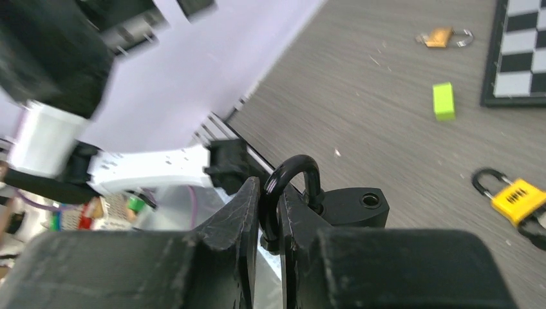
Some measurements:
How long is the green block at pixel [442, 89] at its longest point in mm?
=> 57 millimeters
